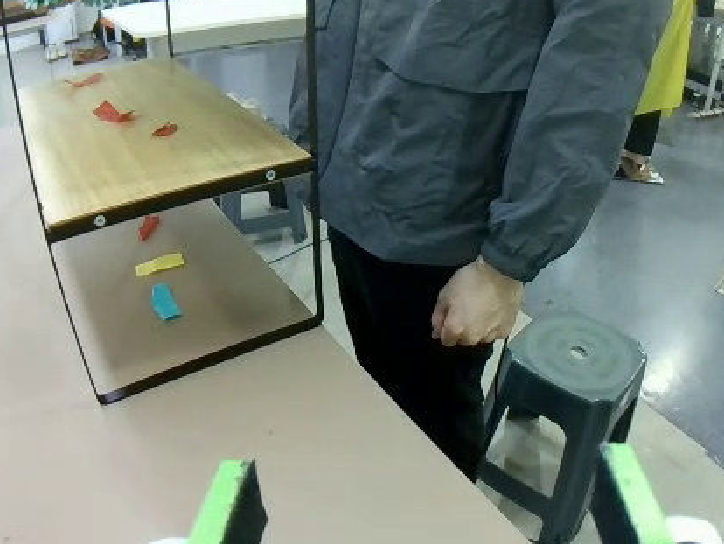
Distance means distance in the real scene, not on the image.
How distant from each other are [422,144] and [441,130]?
2.7 cm

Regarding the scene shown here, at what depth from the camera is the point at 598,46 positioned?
0.496 meters

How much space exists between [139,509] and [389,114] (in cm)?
44.7

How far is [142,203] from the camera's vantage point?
1.365 feet

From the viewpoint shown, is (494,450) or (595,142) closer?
(595,142)

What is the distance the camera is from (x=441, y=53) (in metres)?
0.577

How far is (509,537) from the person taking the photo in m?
0.381

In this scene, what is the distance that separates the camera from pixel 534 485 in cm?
132.9

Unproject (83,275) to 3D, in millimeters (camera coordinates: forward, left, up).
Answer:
(626, 297, -3)

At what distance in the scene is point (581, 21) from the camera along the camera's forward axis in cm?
49.1

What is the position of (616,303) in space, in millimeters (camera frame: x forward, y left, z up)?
(2104, -900, -110)

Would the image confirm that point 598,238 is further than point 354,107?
Yes

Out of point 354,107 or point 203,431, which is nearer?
point 203,431

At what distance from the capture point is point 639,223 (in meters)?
2.612

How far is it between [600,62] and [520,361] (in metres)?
0.807

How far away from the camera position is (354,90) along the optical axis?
2.237 feet

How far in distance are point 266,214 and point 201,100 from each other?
1.804 m
